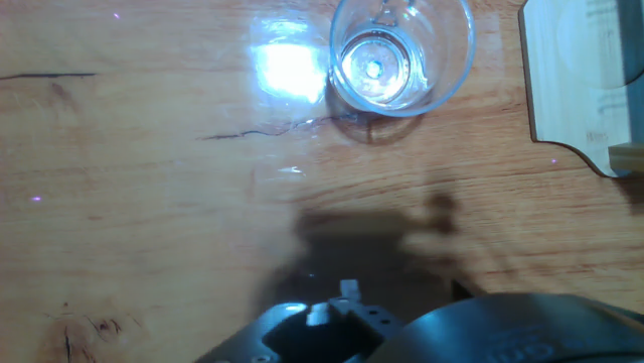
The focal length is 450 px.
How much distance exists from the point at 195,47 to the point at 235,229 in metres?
0.166

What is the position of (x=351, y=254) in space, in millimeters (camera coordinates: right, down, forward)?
(22, 67, 431)

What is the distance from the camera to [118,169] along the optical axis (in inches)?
16.16

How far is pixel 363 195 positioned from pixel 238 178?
11.6cm

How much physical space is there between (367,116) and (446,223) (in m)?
0.126

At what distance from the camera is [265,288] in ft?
1.411

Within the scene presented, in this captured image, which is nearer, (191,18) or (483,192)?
(191,18)

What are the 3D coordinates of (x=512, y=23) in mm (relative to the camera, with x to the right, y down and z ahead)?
(167, -145, 414)

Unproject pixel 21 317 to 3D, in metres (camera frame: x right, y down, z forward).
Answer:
(-0.283, 0.123, 0.420)

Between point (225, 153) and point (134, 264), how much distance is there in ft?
0.436

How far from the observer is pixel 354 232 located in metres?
0.429

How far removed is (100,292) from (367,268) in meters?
0.249

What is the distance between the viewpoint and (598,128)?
0.420m

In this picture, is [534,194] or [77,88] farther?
[534,194]

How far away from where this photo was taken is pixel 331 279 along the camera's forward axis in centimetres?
43.3

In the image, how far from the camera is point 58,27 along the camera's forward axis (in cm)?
39.4

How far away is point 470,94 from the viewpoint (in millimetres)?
420

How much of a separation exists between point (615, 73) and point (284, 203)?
0.324 metres

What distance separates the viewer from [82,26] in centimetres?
39.5

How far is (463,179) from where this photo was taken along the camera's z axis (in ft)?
1.407
